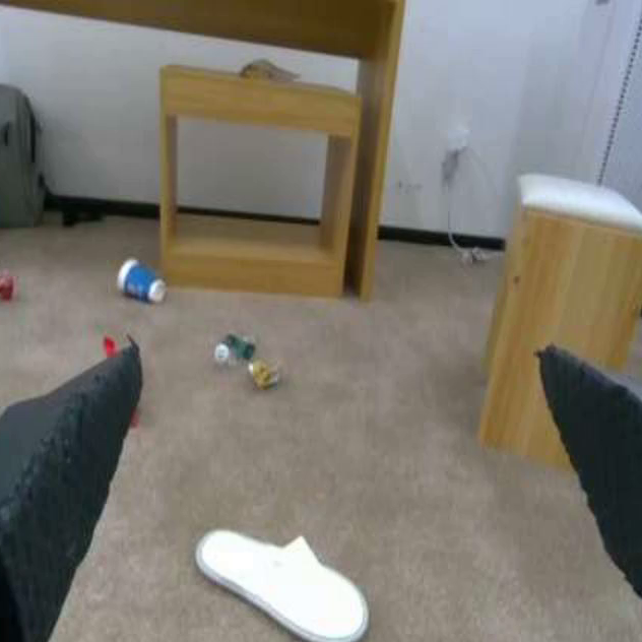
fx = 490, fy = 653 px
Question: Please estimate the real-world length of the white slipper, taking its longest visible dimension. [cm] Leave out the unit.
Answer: 25.5

